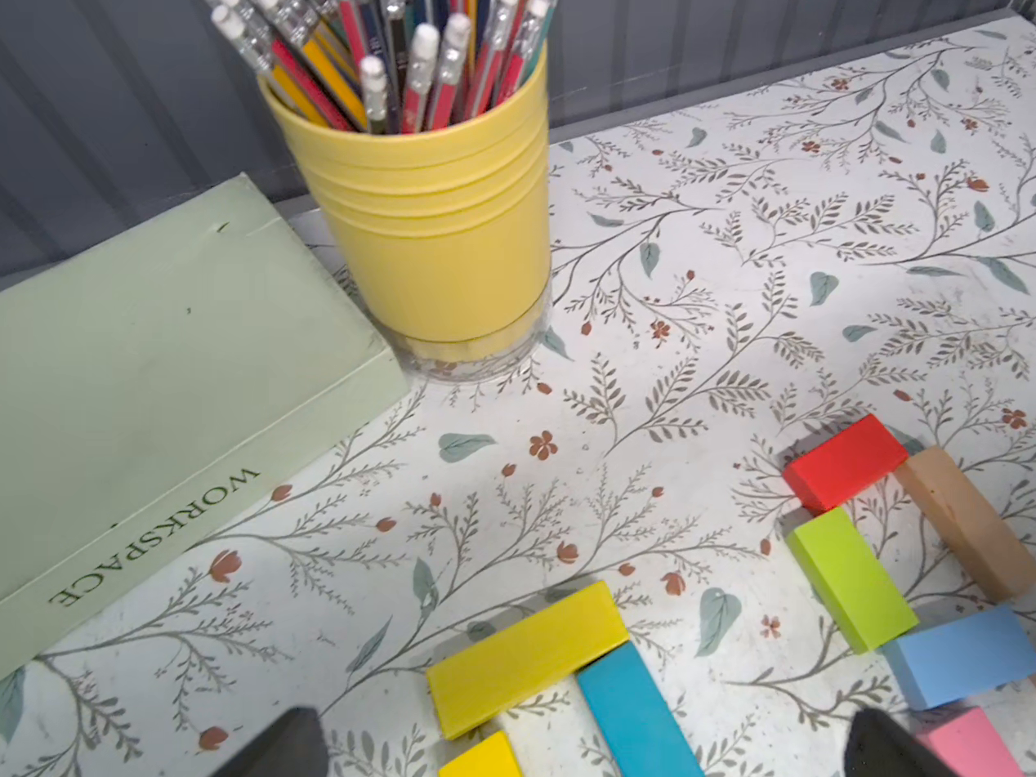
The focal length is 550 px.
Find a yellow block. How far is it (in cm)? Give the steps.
Pixel: (523, 654)
Endpoints: (435, 706), (619, 612)
Apparent size = √((619 − 435)² + (706 − 612)²) = 207 px
Actual size ≈ 8.9 cm
Depth = focal length × actual size / apparent size = 550 × 8.9 / 207 = 23.6 cm
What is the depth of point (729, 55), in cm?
50.5
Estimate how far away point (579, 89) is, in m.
0.472
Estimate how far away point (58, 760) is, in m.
0.239
